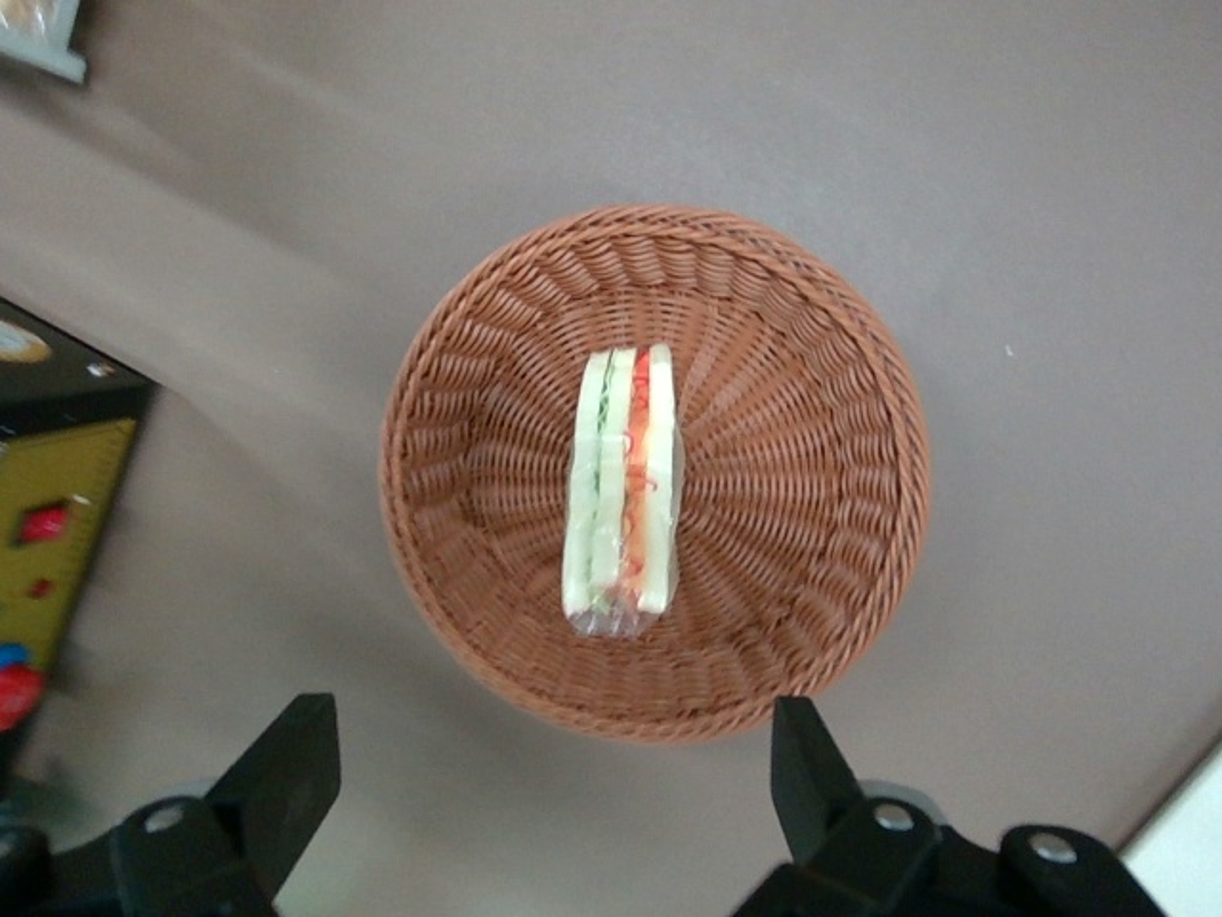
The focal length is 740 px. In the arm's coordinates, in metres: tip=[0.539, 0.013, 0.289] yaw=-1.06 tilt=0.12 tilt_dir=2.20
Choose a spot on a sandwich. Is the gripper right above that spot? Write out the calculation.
Sandwich: at (625, 488)
Where the gripper would land: (633, 509)
Offset right in the image ~ -0.005 m
Offset up in the image ~ 0.008 m
Image right, in the arm's axes = (cos(yaw), sin(yaw)) = (cos(-1.06), sin(-1.06)) = (0.489, -0.872)
Image up, in the arm's axes = (-sin(yaw), cos(yaw)) = (0.872, 0.489)
Move = offset right * image right + offset up * image up = -0.005 * (0.489, -0.872) + 0.008 * (0.872, 0.489) = (0.005, 0.008) m
Target = tip + move = (0.539, 0.013) + (0.005, 0.008) = (0.544, 0.021) m
Length of the move = sqrt(0.005**2 + 0.008**2) = 0.009 m
Lined up (within 0.02 m)? 0.009 < 0.02, so yes
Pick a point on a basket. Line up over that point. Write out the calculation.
Basket: at (821, 480)
Where the gripper would land: (633, 509)
Offset right in the image ~ 0.101 m
Offset up in the image ~ -0.003 m
Image right, in the arm's axes = (cos(yaw), sin(yaw)) = (cos(-1.06), sin(-1.06)) = (0.489, -0.872)
Image up, in the arm's axes = (-sin(yaw), cos(yaw)) = (0.872, 0.489)
Move = offset right * image right + offset up * image up = 0.101 * (0.489, -0.872) + (-0.003) * (0.872, 0.489) = (0.047, -0.090) m
Target = tip + move = (0.539, 0.013) + (0.047, -0.090) = (0.586, -0.077) m
Length of the move = sqrt(0.047**2 + (-0.090)**2) = 0.102 m
Lined up before moving (within 0.02 m)? 0.102 >= 0.02, so no
